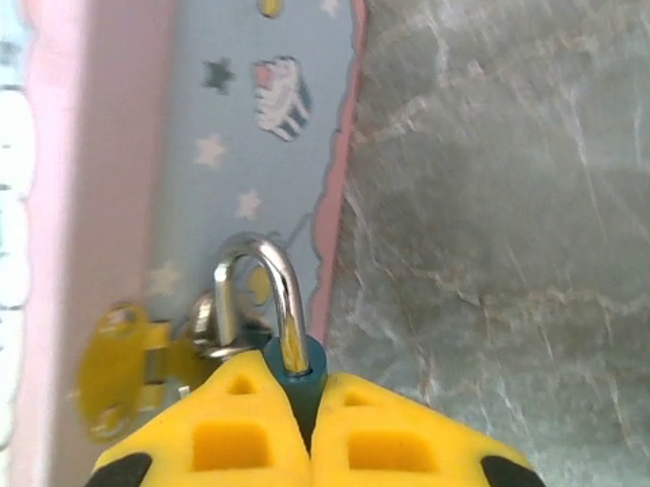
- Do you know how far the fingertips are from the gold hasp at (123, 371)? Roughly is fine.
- 34 millimeters.
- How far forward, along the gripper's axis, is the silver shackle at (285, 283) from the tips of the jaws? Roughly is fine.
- 9 millimeters.
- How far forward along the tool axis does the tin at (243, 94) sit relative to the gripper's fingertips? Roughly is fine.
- 34 millimeters.
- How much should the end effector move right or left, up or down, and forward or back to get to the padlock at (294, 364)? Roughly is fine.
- Left: 4 millimeters, up: 8 millimeters and back: 1 millimeter.
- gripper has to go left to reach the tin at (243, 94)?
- Yes.
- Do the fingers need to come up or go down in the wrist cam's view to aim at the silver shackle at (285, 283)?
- Up.
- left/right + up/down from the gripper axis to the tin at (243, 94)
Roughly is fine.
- The in-plane displacement from the gripper axis to the tin at (243, 94) amounts to 15 millimeters left and 45 millimeters up.
